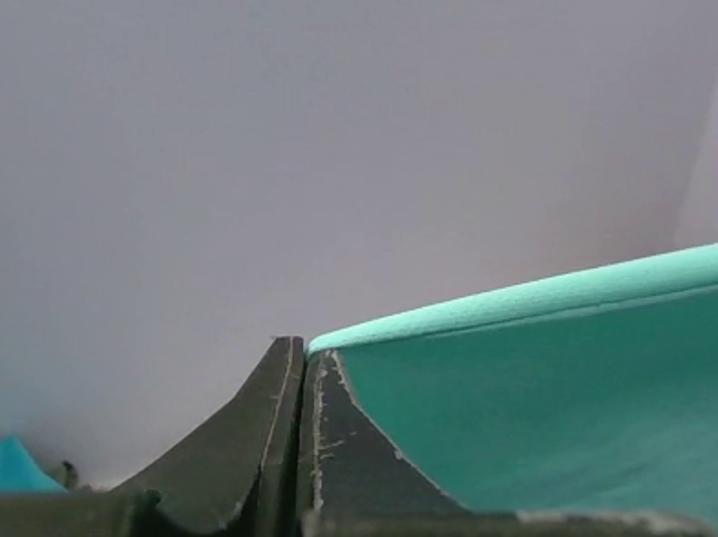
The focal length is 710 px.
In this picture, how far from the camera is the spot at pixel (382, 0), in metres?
0.741 metres
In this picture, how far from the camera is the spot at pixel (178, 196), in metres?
0.763 metres
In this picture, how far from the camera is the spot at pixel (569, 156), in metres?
0.958 metres
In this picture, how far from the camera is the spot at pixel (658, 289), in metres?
0.140 metres
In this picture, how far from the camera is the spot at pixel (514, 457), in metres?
0.159 metres
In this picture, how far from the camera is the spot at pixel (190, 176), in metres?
0.756 metres
